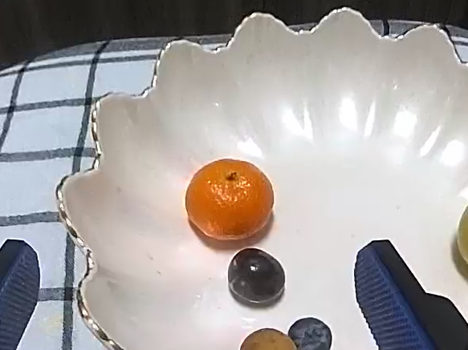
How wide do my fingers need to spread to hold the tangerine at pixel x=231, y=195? Just about 4.6cm.
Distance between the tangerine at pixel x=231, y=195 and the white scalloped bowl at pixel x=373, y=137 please That's roughly 12.2cm.
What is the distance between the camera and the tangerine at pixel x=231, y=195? I'd estimate 24.7cm.
